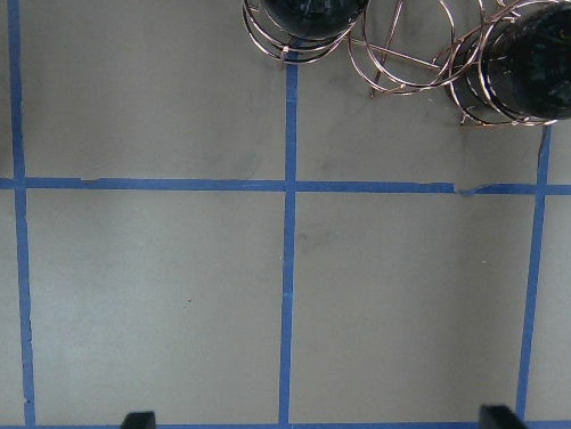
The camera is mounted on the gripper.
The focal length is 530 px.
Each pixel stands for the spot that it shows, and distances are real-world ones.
The vector from the spot at pixel [284, 192] to the spot at pixel [331, 96] has a length of 3.8 inches.
Going straight from the spot at pixel [341, 63] to the spot at pixel [499, 39] covers 5.8 inches.
From the viewpoint of this photo, the spot at pixel [331, 96] is 18.7 inches away.
The image puts the spot at pixel [95, 196] at a depth of 18.7 inches.
The camera is separated from the spot at pixel [146, 71] by 18.2 inches.
The spot at pixel [215, 340] is at a depth of 19.6 inches.
